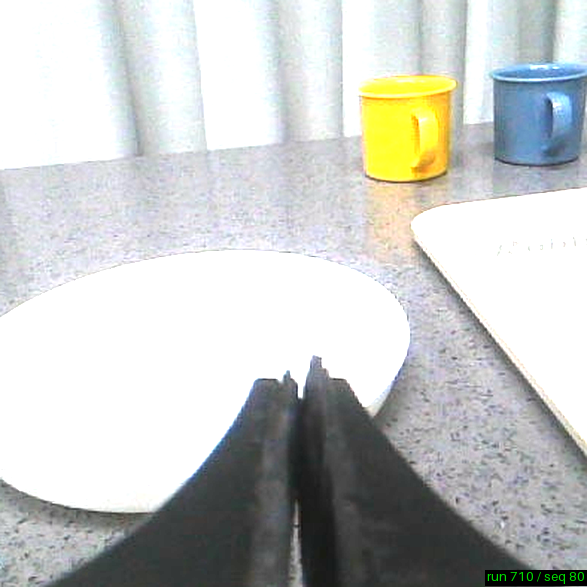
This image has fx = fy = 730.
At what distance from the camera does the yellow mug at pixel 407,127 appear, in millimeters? 544 millimeters
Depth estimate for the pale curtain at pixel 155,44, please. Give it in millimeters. 693 millimeters
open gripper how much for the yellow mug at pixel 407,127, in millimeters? 67 millimeters
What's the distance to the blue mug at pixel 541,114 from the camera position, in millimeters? 557 millimeters
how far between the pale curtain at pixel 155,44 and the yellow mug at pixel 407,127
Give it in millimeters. 283 millimeters
